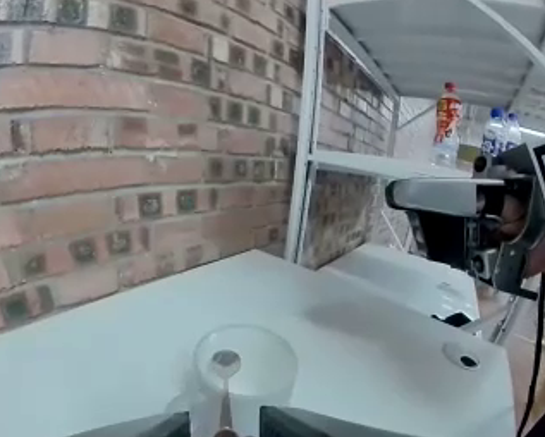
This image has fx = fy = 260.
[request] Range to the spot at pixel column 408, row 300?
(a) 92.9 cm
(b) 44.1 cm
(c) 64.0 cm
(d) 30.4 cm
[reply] a
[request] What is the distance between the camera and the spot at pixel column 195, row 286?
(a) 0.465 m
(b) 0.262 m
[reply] a
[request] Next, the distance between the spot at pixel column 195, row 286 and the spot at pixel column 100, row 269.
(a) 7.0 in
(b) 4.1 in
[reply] a
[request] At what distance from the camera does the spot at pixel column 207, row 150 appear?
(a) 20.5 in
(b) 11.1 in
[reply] a
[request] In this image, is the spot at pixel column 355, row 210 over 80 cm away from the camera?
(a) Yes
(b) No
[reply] a
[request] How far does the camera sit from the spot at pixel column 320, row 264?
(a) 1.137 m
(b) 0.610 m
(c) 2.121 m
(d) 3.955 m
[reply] a
